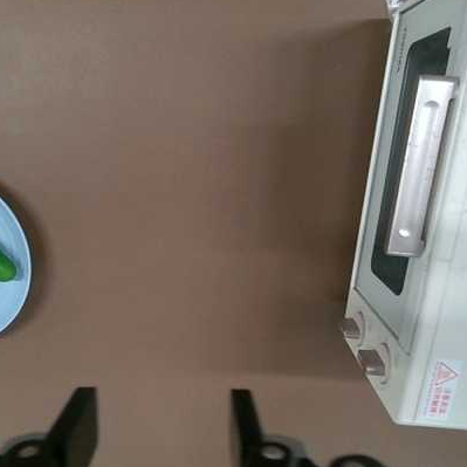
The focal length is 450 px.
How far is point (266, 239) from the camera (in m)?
0.541
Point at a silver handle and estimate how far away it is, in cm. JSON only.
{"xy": [405, 241], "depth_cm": 34.6}
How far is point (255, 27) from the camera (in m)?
0.483
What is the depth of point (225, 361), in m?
0.585
